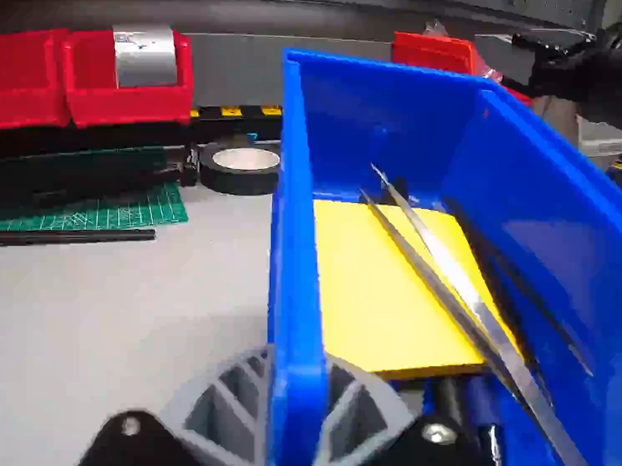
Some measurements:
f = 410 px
### Ignore everything else; how wide is the grey tape roll @ x=144, y=49?
A. 0.017 metres B. 0.028 metres C. 0.010 metres D. 0.049 metres
D.

### The blue bin and the grey tape roll @ x=144, y=49: which one is nearer to the camera?
A. the blue bin B. the grey tape roll
A.

### So how far away from us is the black tape roll @ x=237, y=168 in this picture?
A. 1.514 metres B. 0.690 metres C. 1.022 metres D. 0.465 metres
D.

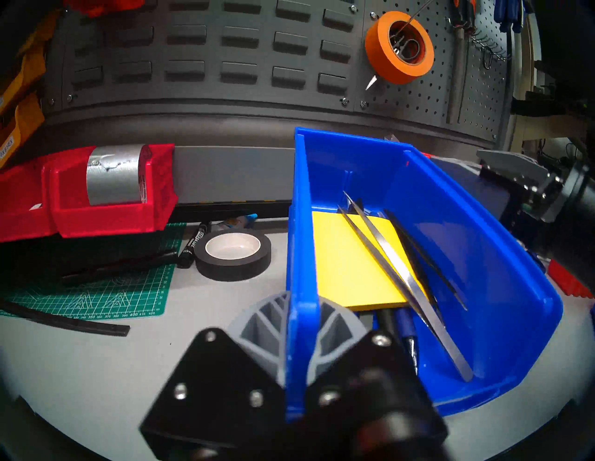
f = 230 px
### Ignore everything else; how wide is the black tape roll @ x=215, y=268?
A. 0.103 metres B. 0.177 metres
A.

### The yellow notepad and the grey tape roll @ x=114, y=167: which one is nearer to the camera?
A. the grey tape roll B. the yellow notepad
B.

### So how far away from us is the black tape roll @ x=215, y=268 in this picture?
A. 0.403 metres B. 0.282 metres
B.

